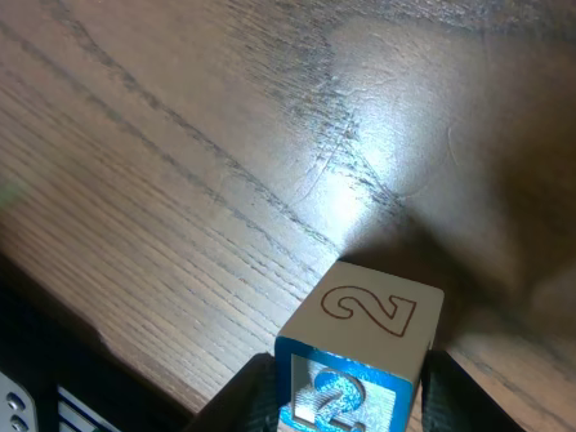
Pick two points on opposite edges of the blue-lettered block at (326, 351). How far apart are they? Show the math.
Physical size ≈ 2.9 cm
Edge pixels: (277, 337), (418, 379)
Apparent size = √((418 - 277)² + (379 - 337)²) = 147 px
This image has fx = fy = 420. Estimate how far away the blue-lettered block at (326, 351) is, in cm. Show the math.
Distance = focal length · physical size / apparent size = 420 · 2.9 / 147 = 8.3 cm
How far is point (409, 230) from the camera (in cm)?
9.7
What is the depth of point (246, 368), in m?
0.084
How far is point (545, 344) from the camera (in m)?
0.096
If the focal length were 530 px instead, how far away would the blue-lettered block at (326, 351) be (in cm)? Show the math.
Distance = focal length · physical size / apparent size = 530 · 2.9 / 147 = 10.5 cm
